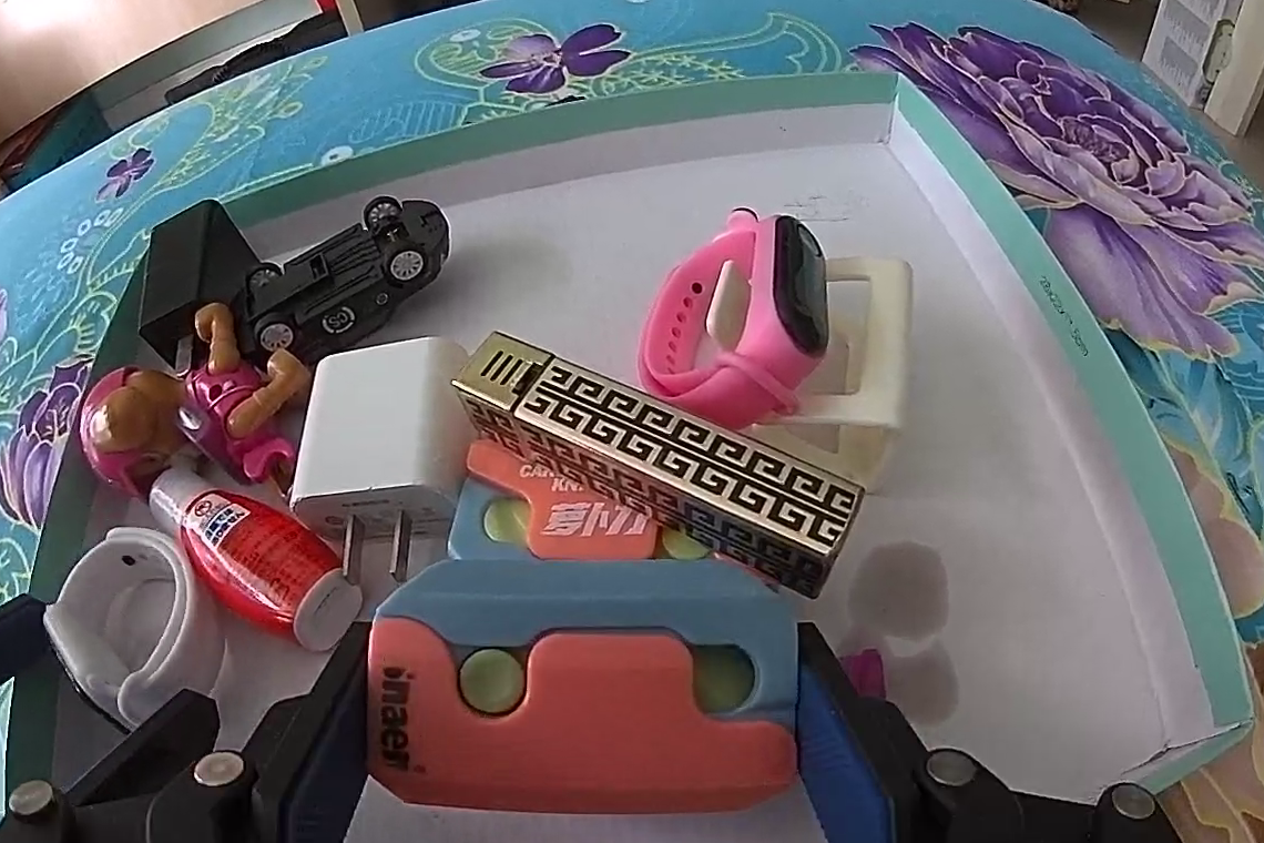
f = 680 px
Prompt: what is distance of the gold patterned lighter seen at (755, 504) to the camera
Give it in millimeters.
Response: 111

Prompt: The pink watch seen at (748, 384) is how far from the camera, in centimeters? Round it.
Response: 13

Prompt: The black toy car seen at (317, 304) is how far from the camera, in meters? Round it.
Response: 0.18

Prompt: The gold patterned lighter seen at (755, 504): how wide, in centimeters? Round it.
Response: 2

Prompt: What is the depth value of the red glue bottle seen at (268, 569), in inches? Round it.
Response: 6

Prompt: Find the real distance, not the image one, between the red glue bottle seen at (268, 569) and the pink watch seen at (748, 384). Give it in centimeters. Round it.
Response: 11

